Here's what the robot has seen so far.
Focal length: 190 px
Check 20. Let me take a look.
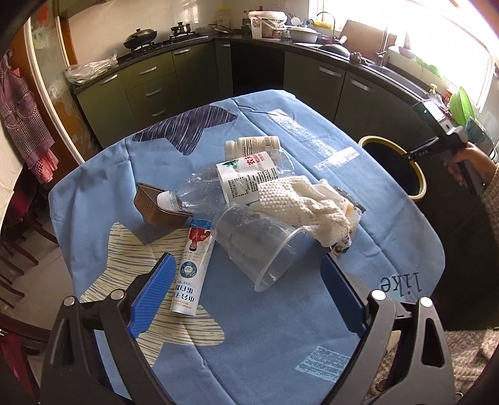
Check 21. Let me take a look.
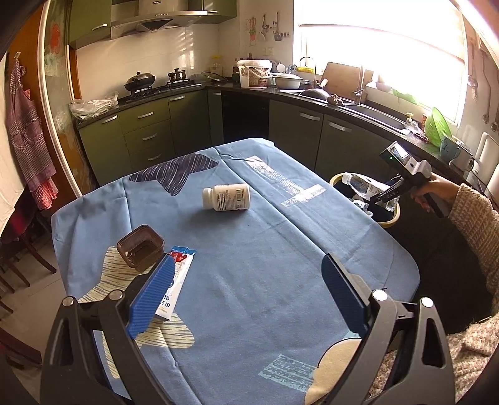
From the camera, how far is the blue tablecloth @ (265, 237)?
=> 12.3 inches
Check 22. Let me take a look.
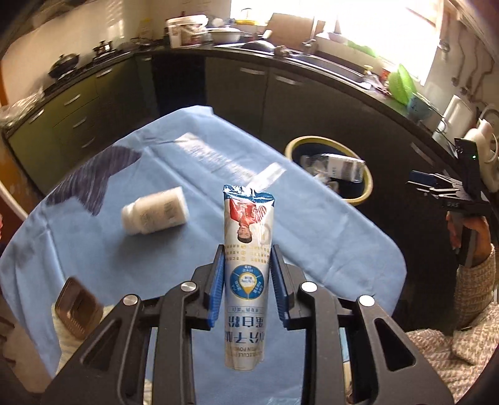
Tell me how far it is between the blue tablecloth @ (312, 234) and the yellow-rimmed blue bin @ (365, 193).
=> 8.8 inches
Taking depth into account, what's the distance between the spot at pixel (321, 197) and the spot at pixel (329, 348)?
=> 11.0 inches
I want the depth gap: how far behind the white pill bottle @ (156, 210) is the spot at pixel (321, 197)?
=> 3.5 inches
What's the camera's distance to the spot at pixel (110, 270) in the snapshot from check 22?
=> 7.8 inches
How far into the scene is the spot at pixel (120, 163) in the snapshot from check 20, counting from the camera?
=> 12.6 inches
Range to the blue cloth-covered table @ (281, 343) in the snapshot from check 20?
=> 6.5 inches
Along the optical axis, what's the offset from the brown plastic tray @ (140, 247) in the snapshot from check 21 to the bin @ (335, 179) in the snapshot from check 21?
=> 9.3 inches
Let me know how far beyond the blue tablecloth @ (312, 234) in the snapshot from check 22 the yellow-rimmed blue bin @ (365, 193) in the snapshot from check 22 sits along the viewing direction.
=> 4.7 inches
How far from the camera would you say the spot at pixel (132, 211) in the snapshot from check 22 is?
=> 8.2 inches
